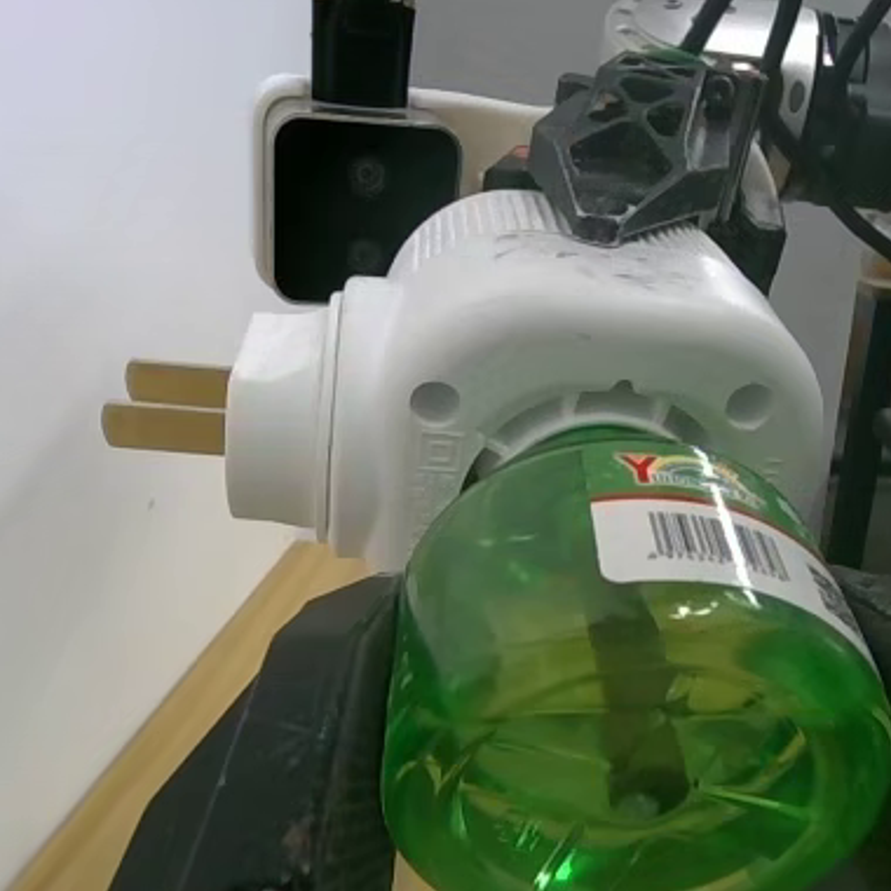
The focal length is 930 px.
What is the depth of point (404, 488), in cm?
10.9
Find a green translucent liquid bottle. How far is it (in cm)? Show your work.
Location: (641, 732)
Edge pixels: (392, 684), (880, 684)
Size in the image = 880 - 392 = 488 px
Physical size ≈ 3.9 cm
Distance from the camera = focal length · physical size / size in the image = 930 · 3.9 / 488 = 7.4 cm
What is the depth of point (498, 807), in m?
0.075
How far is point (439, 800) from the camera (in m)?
0.074
